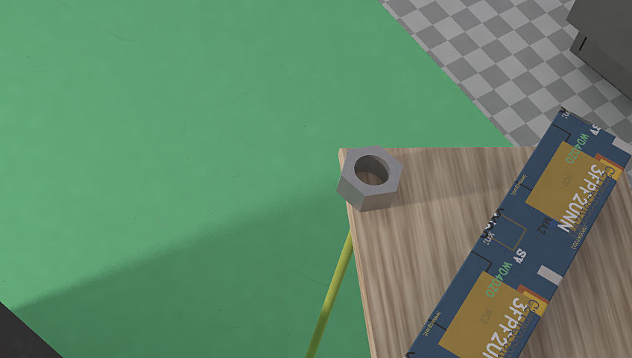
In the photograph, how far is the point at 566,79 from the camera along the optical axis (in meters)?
2.009

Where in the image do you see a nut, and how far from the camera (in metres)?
(374, 165), 0.719 metres

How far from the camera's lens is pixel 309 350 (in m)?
0.901

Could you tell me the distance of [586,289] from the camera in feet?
2.312

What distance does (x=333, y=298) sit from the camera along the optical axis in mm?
836

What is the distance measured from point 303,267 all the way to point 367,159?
0.310m

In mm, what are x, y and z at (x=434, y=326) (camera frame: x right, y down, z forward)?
(59, 73, 627)

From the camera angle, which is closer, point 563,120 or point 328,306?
point 563,120

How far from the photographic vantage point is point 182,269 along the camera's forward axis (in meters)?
0.991

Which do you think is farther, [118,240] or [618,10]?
[618,10]

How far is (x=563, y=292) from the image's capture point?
701 millimetres

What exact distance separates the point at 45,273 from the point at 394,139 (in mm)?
323

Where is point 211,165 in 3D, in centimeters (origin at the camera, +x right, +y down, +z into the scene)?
(-8.7, -1.1, 105.2)

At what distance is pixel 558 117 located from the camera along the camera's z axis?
71.7 cm

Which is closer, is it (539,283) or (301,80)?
(539,283)

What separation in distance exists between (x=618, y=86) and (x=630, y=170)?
0.149m

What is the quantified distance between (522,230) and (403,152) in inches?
3.94

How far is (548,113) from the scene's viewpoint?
1962mm
